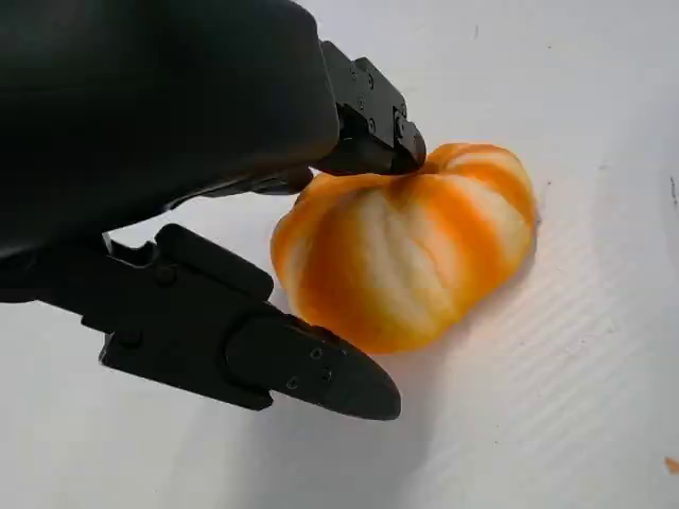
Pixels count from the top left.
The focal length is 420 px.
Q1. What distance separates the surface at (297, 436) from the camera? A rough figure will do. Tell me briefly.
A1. 17 cm, roughly.

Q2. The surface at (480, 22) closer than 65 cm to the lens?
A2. yes

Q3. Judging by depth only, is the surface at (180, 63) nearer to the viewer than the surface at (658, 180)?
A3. yes

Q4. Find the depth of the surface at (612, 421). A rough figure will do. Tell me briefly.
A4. Roughly 12 cm from the viewpoint.

